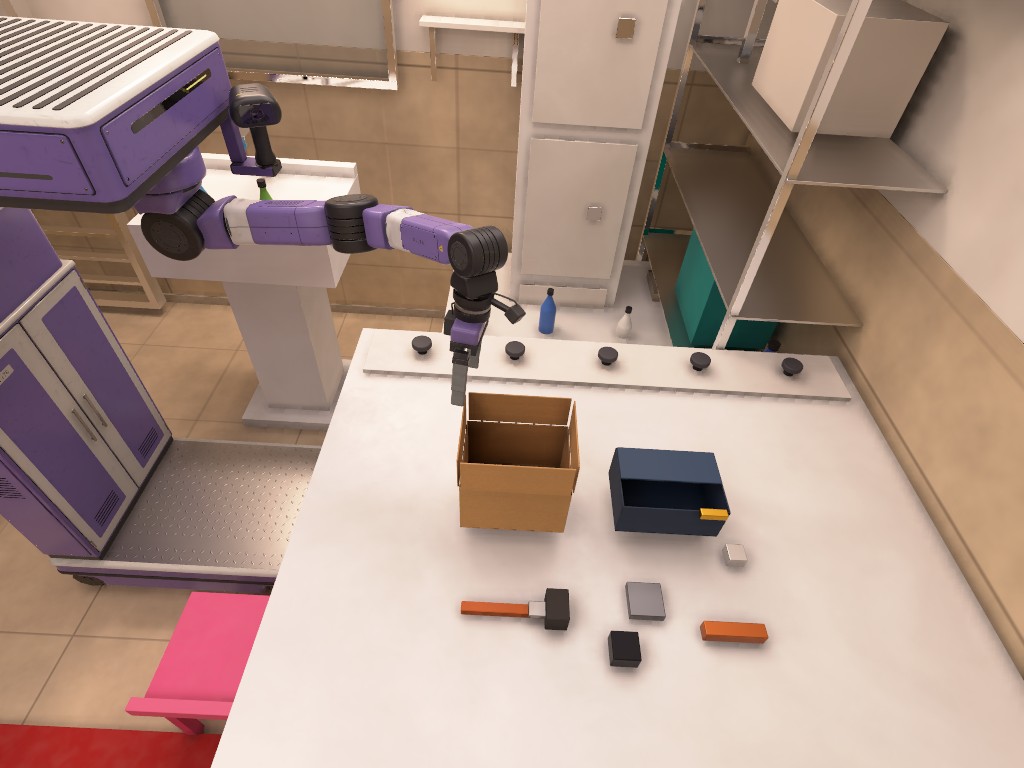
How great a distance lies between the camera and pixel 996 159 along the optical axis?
3.573 feet

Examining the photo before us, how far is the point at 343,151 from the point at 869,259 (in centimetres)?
198.8

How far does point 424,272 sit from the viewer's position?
2.775 m

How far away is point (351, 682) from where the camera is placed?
91.3 cm

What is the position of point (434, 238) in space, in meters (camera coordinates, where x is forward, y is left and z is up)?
(0.922, 0.128, 0.240)

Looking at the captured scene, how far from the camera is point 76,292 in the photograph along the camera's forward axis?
1.549 metres

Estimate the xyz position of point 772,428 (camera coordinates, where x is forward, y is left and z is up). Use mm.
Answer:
(1360, -634, -108)

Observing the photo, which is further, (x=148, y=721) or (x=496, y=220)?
(x=496, y=220)

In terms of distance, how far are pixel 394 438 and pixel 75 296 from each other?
3.423 feet

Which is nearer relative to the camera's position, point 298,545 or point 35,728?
point 298,545

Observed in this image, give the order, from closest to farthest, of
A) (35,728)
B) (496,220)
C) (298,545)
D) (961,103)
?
(298,545), (961,103), (35,728), (496,220)

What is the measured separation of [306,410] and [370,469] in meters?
1.313

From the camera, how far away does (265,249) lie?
5.706ft

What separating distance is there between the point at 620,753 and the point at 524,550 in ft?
1.202

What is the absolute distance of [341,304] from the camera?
2.923 meters

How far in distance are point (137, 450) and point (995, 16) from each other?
2508 millimetres

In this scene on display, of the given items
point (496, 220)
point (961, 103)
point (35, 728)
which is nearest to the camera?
point (961, 103)

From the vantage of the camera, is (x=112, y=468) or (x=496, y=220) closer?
(x=112, y=468)

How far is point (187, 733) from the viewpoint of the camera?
5.080 feet

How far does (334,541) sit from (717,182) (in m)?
1.778

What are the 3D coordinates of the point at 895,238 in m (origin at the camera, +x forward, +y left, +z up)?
(1.362, -0.934, 0.354)

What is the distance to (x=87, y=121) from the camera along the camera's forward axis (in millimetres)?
800

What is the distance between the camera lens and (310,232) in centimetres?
109.1
